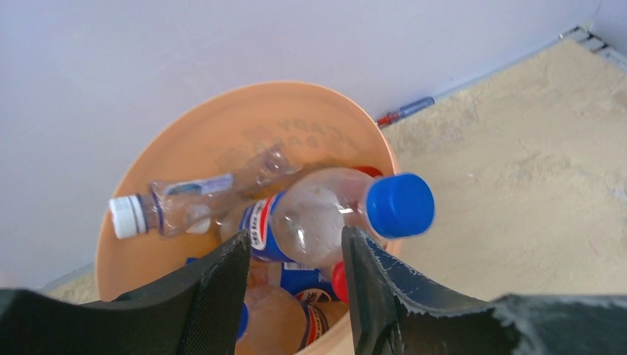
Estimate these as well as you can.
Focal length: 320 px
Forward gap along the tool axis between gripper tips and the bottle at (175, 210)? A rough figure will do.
8 cm or so.

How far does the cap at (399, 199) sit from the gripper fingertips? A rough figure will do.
Approximately 5 cm.

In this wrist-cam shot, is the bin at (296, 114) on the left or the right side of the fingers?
Looks like left.

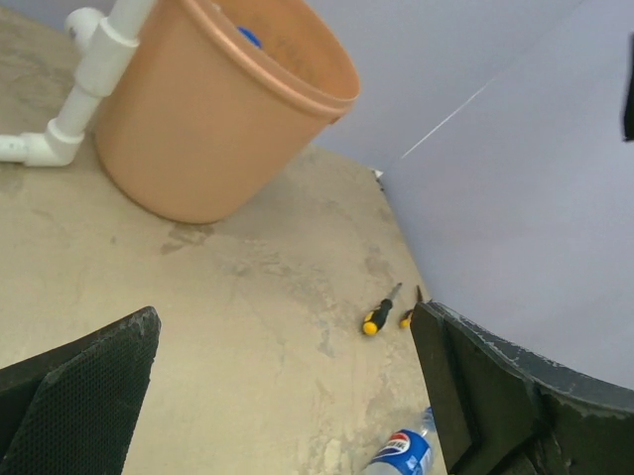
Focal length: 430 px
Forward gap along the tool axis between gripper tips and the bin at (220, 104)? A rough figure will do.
27 cm or so.

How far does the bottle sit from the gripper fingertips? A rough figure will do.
Approximately 44 cm.

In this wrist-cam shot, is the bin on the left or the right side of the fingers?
Looks like left.

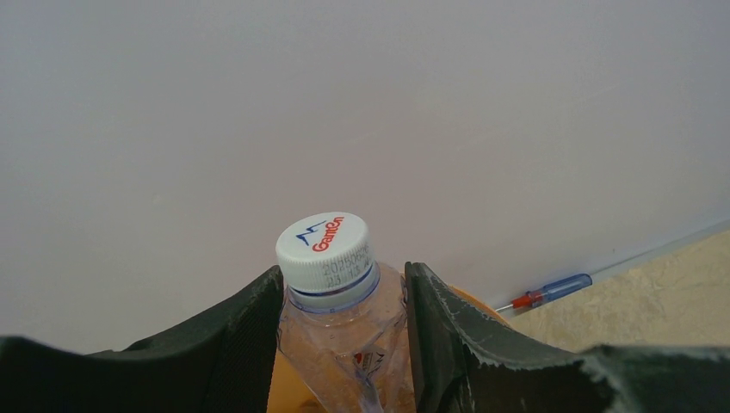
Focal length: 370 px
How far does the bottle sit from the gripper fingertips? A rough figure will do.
Approximately 3 cm.

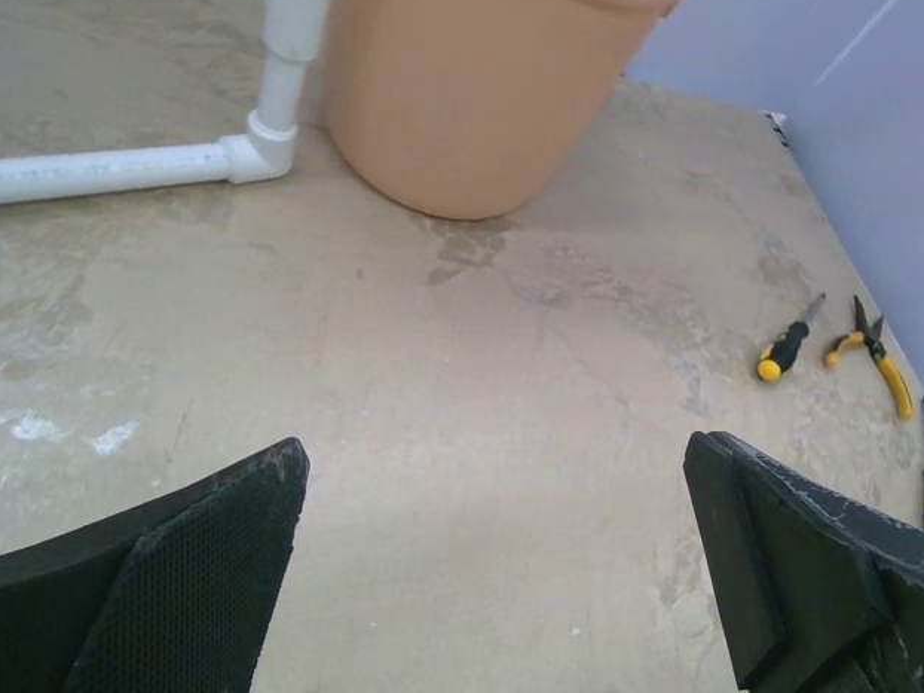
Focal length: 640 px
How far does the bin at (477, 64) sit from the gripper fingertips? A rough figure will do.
Approximately 31 cm.

